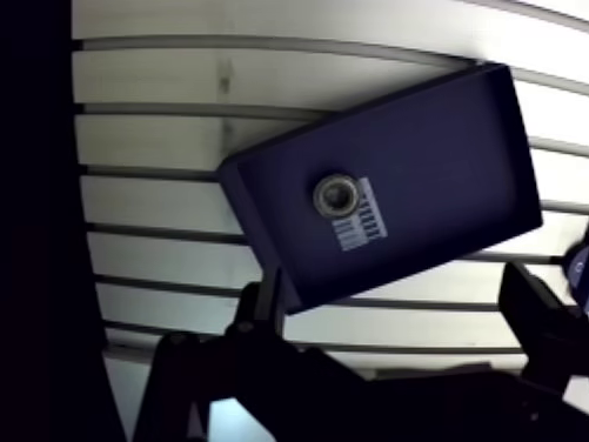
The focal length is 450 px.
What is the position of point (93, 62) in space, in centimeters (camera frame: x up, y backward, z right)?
(11.8, -29.9, -15.1)

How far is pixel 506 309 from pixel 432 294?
20.8 centimetres

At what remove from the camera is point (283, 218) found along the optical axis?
33.4 cm

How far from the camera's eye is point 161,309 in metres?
0.38

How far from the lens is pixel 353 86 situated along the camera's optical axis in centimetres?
29.9

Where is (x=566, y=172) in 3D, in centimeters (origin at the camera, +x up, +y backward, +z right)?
(4.0, -31.3, 21.7)

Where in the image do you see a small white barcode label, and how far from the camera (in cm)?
[361, 220], 33.2 cm

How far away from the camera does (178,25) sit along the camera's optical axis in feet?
0.94

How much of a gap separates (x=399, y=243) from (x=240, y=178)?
0.422 ft

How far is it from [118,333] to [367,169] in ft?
0.90

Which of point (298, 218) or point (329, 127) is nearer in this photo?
point (329, 127)

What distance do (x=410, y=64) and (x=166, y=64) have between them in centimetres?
17.1

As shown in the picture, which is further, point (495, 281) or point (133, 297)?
point (133, 297)

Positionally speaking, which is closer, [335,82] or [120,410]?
[335,82]

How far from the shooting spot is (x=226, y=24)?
0.29 meters

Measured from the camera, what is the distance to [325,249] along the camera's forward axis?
0.34m

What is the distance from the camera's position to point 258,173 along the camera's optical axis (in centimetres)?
32.2

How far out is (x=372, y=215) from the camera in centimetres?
33.0
